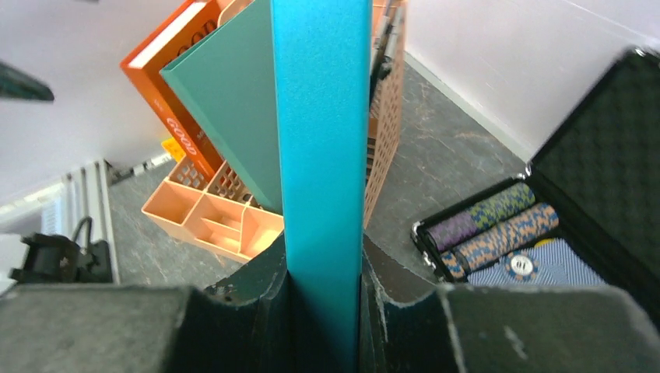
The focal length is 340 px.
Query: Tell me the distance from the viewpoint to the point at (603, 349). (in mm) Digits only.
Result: 31
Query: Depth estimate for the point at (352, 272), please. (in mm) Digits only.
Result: 92
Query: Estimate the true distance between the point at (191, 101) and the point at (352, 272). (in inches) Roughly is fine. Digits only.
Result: 13
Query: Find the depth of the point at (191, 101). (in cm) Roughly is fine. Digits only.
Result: 37
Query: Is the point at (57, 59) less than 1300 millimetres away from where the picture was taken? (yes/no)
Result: yes
